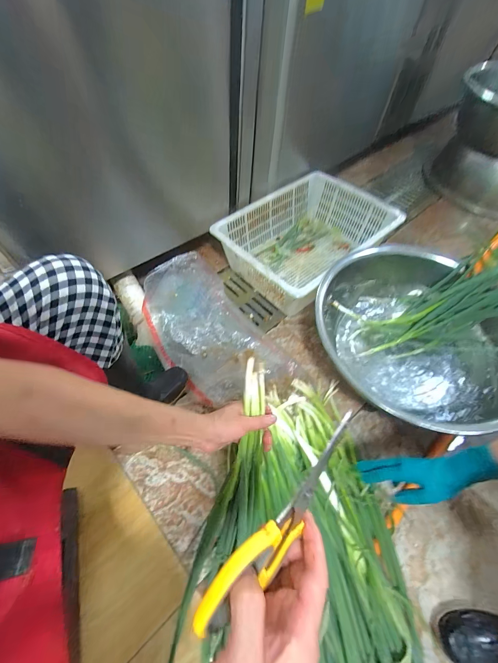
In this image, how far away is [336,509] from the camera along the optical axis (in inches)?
24.34

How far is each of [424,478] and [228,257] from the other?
90.9cm

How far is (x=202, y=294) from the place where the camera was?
1019 mm

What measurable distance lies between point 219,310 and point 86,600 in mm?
770

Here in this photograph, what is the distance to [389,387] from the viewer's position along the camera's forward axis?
843 mm

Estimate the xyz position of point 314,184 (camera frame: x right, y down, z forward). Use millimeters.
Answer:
(268, -605, 1204)

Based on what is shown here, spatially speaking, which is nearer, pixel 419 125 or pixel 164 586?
pixel 164 586

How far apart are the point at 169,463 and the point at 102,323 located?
45.5 cm

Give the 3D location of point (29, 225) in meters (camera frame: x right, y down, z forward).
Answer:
(-0.825, -0.398, 1.099)

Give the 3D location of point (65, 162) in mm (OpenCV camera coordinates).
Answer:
(-676, -625, 1080)

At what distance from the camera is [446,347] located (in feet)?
2.85

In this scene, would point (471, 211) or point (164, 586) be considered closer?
point (164, 586)

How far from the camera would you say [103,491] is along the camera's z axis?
701 mm

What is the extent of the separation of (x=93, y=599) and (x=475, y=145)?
2.09 m

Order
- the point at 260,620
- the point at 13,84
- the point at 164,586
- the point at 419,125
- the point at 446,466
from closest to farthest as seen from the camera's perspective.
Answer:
the point at 260,620
the point at 446,466
the point at 164,586
the point at 13,84
the point at 419,125

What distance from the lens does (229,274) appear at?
112.4cm

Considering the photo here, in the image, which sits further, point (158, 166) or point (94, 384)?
point (158, 166)

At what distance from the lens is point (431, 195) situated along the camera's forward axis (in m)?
1.48

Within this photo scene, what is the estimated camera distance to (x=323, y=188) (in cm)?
120.2

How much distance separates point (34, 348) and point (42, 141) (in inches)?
40.13

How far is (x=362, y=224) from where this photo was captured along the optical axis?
115.4 centimetres

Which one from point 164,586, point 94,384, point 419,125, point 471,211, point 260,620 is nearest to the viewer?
point 260,620

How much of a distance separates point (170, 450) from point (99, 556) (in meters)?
0.25
